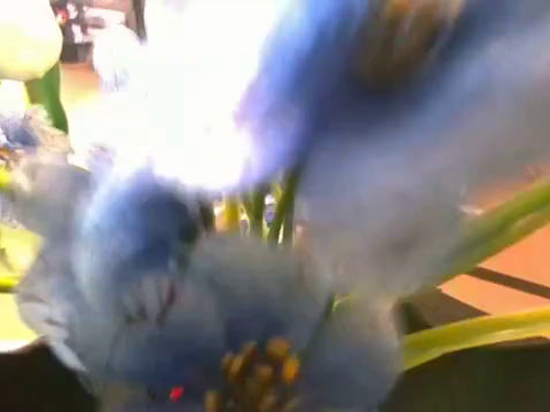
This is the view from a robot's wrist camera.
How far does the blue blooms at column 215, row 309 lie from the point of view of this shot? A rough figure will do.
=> 0.06 m.
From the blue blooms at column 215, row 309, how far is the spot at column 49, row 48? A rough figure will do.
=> Looks like 0.13 m.
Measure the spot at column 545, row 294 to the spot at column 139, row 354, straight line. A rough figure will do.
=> ~1.97 m
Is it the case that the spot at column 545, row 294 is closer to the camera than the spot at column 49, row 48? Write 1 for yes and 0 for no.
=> 0
